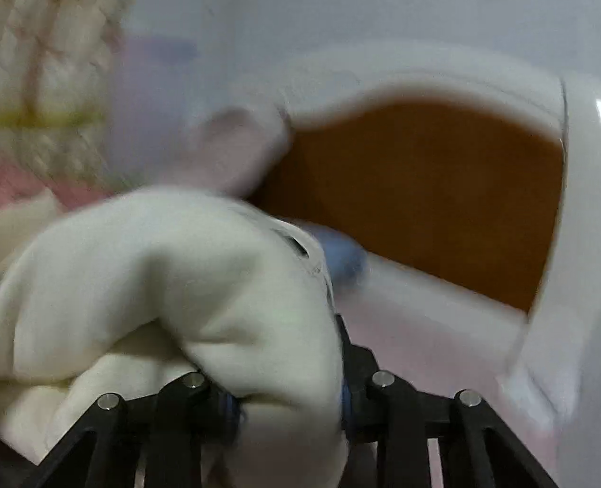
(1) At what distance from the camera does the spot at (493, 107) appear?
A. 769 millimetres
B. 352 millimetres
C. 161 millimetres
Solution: B
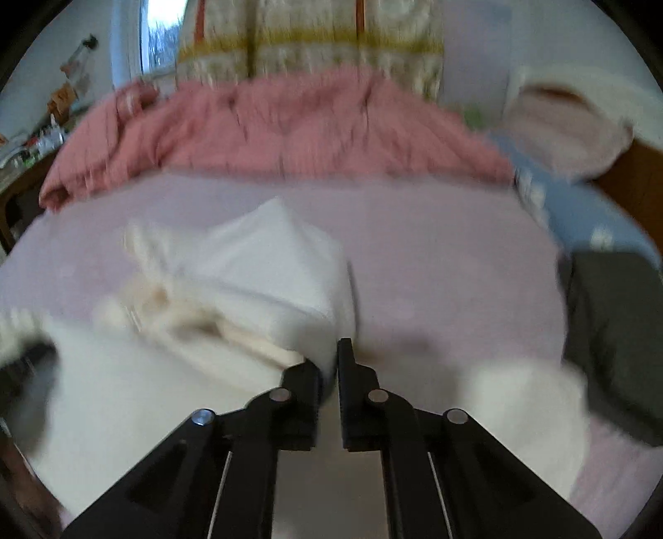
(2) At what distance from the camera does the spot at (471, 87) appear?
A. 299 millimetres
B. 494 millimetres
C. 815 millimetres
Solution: C
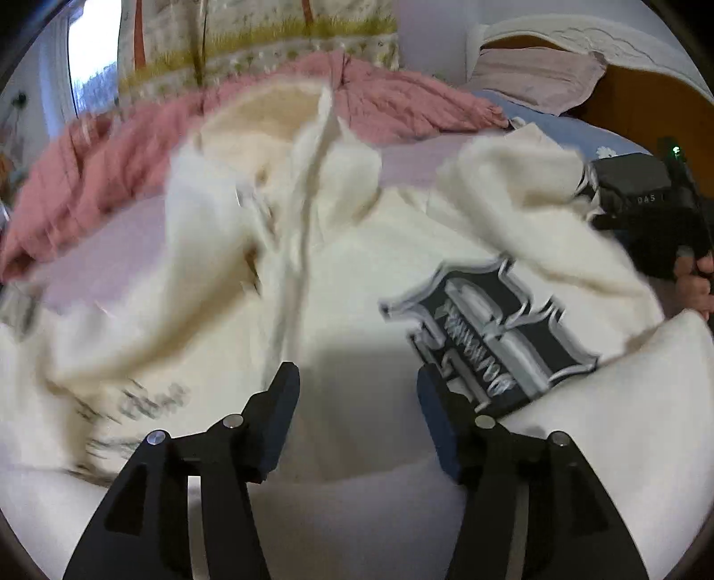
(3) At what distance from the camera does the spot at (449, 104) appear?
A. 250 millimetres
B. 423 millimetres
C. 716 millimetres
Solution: B
